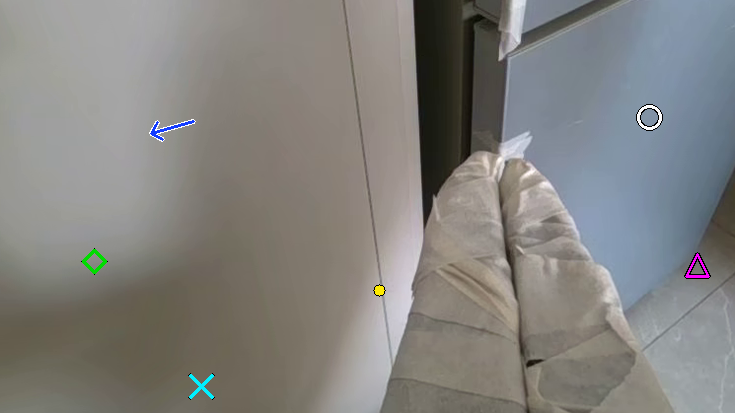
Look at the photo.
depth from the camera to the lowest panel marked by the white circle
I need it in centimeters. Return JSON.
{"value_cm": 74.6}
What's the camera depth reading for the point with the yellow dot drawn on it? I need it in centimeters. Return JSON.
{"value_cm": 79.3}
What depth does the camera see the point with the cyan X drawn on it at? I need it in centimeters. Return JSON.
{"value_cm": 70.6}
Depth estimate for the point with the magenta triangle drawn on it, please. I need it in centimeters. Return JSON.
{"value_cm": 127.1}
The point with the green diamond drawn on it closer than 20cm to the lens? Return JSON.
{"value": false}
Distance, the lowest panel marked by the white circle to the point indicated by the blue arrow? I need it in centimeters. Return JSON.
{"value_cm": 55.8}
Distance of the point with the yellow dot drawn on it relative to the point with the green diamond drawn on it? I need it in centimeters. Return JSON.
{"value_cm": 35.2}
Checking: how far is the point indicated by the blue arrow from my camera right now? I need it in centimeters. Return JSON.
{"value_cm": 48.8}
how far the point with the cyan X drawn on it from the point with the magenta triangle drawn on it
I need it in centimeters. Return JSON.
{"value_cm": 102.4}
